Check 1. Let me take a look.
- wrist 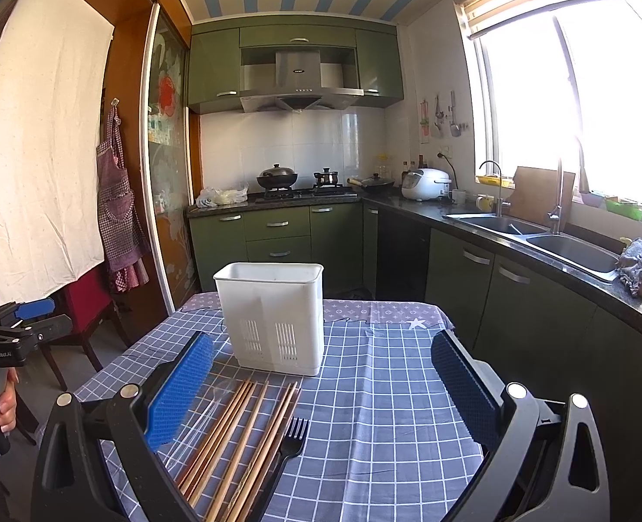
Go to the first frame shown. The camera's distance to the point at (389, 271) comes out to 5 ft.
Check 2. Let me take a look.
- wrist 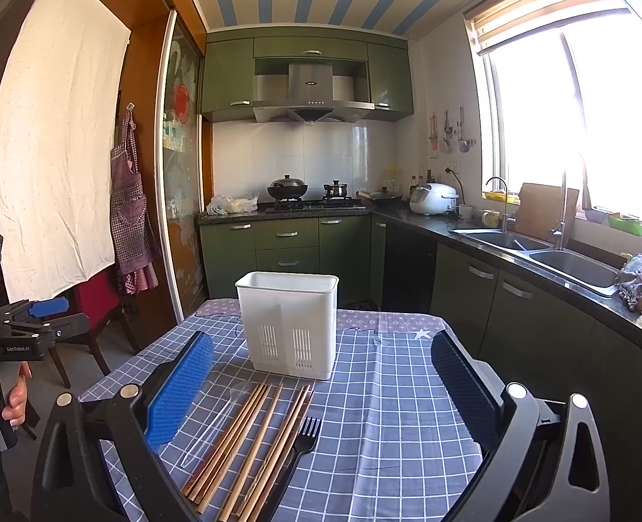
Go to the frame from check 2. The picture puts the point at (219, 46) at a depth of 5 ft.
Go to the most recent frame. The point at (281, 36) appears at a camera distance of 5 ft.
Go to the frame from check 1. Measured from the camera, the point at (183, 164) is 6 ft away.
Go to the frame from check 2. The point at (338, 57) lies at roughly 6 ft from the camera.
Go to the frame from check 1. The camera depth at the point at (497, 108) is 4 ft.
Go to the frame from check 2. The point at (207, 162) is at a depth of 7 ft.
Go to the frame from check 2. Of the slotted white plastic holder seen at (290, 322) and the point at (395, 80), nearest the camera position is the slotted white plastic holder seen at (290, 322).
